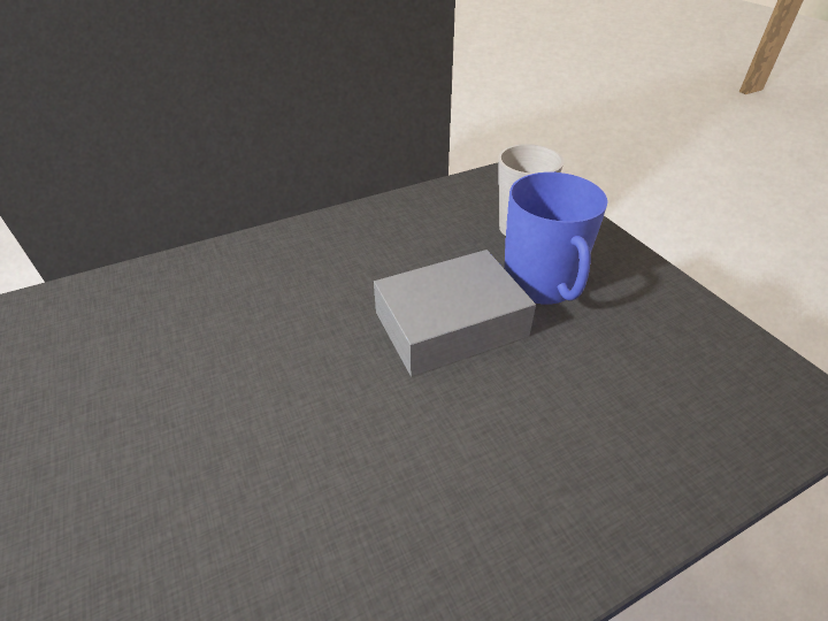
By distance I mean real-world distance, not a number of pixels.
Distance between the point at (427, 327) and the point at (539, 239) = 0.139 m
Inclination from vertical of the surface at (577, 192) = 2°
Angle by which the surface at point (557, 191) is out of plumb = 2°
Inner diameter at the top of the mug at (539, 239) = 0.090 m
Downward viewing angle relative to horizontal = 44°
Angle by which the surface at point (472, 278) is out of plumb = 90°
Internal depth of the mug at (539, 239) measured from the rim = 0.105 m
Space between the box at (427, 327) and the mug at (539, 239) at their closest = 0.015 m
